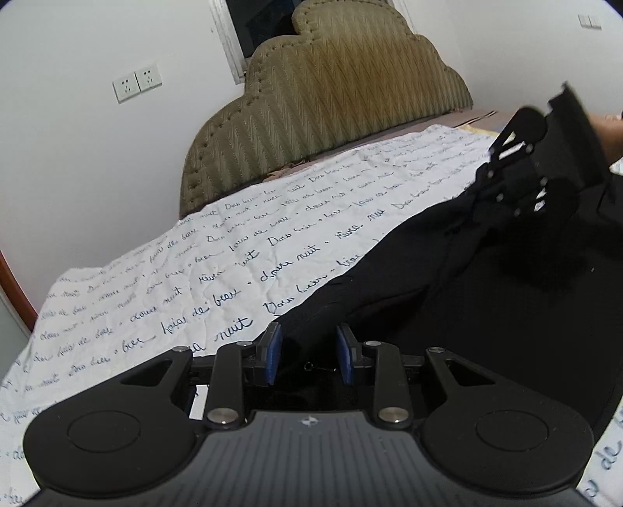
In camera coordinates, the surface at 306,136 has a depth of 111.9 cm.
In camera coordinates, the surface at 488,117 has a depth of 123.9 cm.
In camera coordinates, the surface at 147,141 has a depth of 83.8 cm.
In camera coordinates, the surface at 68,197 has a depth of 72.9 cm.
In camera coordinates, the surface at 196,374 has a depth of 9.1 cm.
